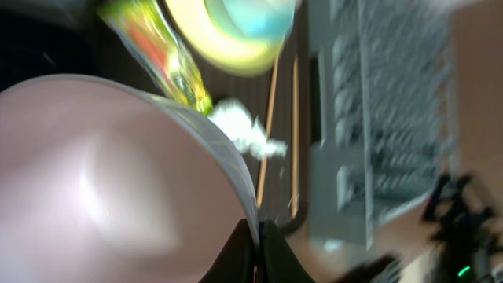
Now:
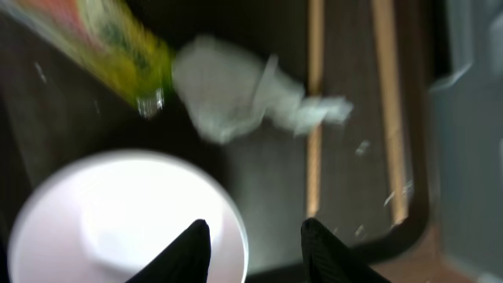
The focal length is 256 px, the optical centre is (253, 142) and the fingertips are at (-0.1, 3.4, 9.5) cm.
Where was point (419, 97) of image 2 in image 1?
[306, 150]
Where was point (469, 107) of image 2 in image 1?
[325, 157]
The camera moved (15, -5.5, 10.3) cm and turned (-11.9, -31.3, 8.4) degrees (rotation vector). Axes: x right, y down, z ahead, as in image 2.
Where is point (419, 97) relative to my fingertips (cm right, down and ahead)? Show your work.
Match in image 1: (306, 150)
Lens distortion: small
Corrected for the turn = (306, 150) rotated by (11.9, 31.3, -8.4) degrees = (492, 64)
Disparity in x = 492 − 419 = 73 px
Pixels from centre = 492 − 253 = 239 px
Depth = (focal length × move right − pixels from centre × move ahead) ÷ disparity = (256 × 15 − 239 × 10.3) ÷ 73 = (3840 − 2461.7) ÷ 73 = 1378.3 ÷ 73 = 18.9 cm
Right of the camera = (x − centre x) × depth ÷ focal length = (419 − 253) × 18.9 ÷ 256 = 12.3 cm
Down from the camera = (y − centre y) × depth ÷ focal length = (97 − 142) × 18.9 ÷ 256 = -3.3 cm
From the fingertips = (right, down, depth) − fingertips = (12.3, -3.3, 18.9) − (-0.1, 3.4, 9.5) = (12.4, -6.7, 9.4) cm
Between the fingers? no
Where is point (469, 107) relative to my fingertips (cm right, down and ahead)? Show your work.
Match in image 1: (325, 157)
Lens distortion: small
Corrected for the turn = (325, 157) rotated by (11.9, 31.3, -8.4) degrees = (529, 68)
Disparity in x = 529 − 469 = 60 px
Pixels from centre = 529 − 253 = 276 px
Depth = (focal length × move right − pixels from centre × move ahead) ÷ disparity = (256 × 15 − 276 × 10.3) ÷ 60 = (3840 − 2842.8) ÷ 60 = 997.2 ÷ 60 = 16.6 cm
Right of the camera ≈ 14.2 cm
Down from the camera ≈ -2.3 cm
From the fingertips = (right, down, depth) − fingertips = (14.2, -2.3, 16.6) − (-0.1, 3.4, 9.5) = (14.3, -5.7, 7.1) cm
Between the fingers? no
